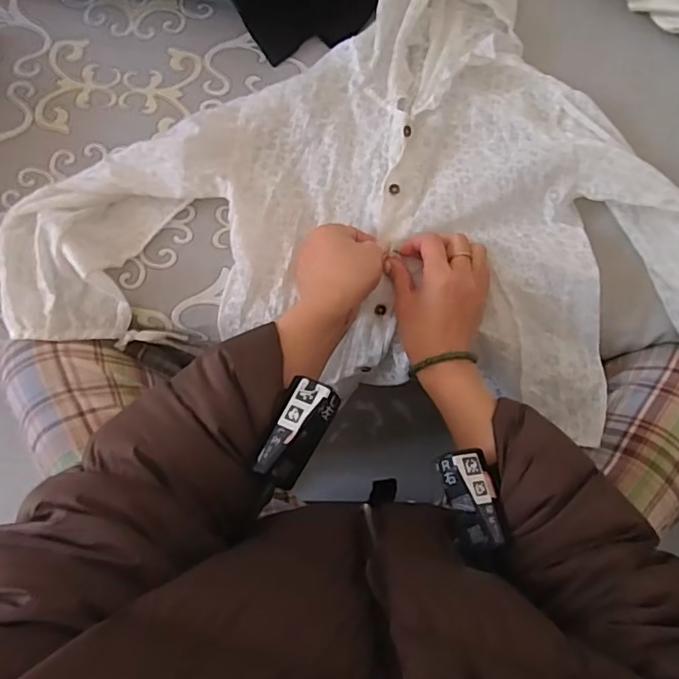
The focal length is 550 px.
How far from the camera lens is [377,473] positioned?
0.892 m

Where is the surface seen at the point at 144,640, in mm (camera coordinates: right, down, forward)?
(-84, 129, 258)

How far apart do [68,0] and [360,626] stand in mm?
660

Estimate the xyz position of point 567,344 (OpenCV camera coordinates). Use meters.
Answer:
(0.223, 0.002, 0.520)

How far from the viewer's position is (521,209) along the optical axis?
51.3cm

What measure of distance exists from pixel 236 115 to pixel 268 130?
3.4 cm

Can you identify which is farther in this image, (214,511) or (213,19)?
(213,19)

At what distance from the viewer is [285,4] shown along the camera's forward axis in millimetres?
533

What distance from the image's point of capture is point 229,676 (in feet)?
0.833

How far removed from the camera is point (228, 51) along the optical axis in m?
0.569

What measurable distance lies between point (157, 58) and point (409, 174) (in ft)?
0.975

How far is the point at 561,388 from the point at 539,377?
0.078 feet

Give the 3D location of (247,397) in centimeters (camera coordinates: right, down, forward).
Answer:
(-5.8, 3.4, 36.2)

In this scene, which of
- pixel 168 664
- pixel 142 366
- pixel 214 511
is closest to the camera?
pixel 168 664

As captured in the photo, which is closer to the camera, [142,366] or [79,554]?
[79,554]

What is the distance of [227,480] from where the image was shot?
34.8 centimetres

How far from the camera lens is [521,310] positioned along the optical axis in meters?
0.507

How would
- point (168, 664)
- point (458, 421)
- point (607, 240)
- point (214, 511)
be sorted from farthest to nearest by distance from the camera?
1. point (607, 240)
2. point (458, 421)
3. point (214, 511)
4. point (168, 664)

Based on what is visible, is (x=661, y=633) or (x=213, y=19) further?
(x=213, y=19)

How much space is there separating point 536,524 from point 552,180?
0.313 metres

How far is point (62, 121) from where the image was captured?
556mm

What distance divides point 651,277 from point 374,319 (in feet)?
0.886

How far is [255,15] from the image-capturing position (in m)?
0.543
